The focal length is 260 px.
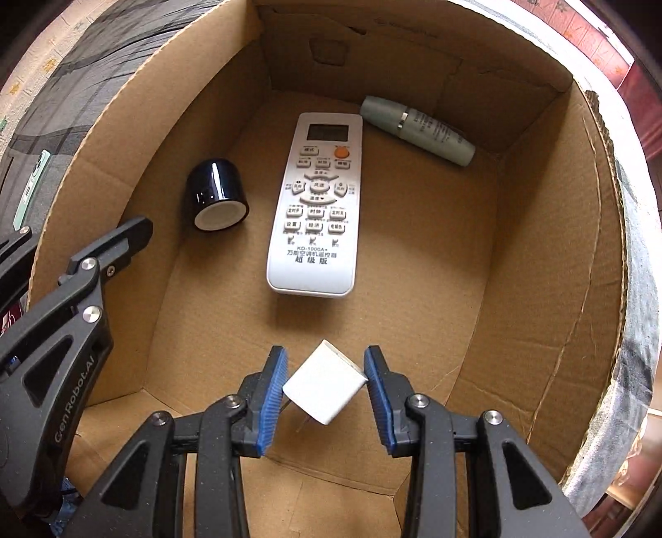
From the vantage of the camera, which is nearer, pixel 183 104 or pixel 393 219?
pixel 183 104

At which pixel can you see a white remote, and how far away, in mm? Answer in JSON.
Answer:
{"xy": [316, 203], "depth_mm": 136}

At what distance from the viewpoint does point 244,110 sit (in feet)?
0.51

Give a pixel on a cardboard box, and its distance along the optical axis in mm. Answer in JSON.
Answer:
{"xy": [538, 265], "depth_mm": 96}

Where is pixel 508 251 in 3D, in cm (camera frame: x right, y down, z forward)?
(11.4, -2.2, 12.9)

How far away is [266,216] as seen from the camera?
0.525 feet

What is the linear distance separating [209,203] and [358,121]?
116mm

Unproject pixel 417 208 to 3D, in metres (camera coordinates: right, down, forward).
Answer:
(0.060, -0.052, 0.155)

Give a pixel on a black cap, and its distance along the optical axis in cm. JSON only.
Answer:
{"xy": [215, 198], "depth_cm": 12.8}

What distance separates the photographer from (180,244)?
15.9 centimetres

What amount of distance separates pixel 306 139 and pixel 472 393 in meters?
0.19

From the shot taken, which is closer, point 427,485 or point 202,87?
point 427,485

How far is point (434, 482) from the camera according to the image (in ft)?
0.14

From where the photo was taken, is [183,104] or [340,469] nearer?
[183,104]

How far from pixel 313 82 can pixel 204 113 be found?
0.10 m

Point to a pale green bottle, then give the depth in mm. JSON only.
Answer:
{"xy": [416, 130], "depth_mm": 142}

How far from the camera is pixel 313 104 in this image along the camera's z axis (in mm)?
167

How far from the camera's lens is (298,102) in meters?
0.17

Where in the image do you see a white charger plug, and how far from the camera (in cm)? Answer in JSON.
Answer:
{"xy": [325, 382], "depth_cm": 10.3}

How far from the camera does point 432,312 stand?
0.15 metres

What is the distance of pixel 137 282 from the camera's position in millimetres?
126

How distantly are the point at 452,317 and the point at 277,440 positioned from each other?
0.460ft
